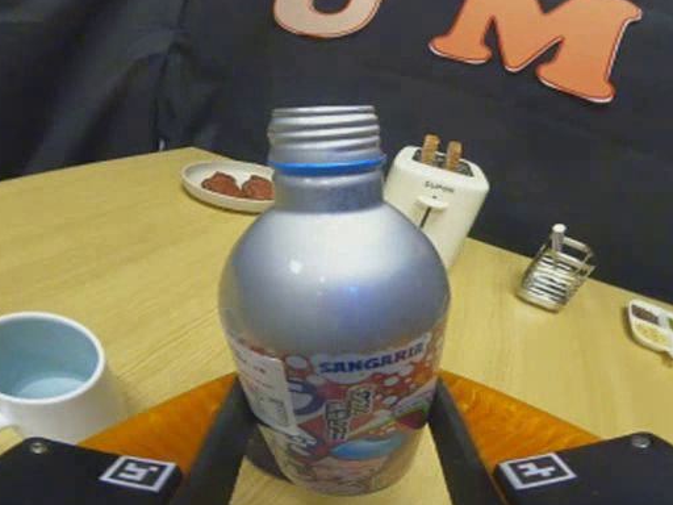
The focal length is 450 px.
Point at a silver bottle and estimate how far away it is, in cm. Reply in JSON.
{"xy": [333, 292], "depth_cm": 8.0}
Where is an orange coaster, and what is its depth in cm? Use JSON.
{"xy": [527, 430], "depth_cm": 9.0}
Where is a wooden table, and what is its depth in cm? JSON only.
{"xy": [67, 246], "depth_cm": 39.1}
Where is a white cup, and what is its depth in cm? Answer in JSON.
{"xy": [34, 380], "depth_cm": 18.3}
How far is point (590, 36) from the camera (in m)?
0.59
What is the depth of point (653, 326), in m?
0.46
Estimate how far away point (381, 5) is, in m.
0.74
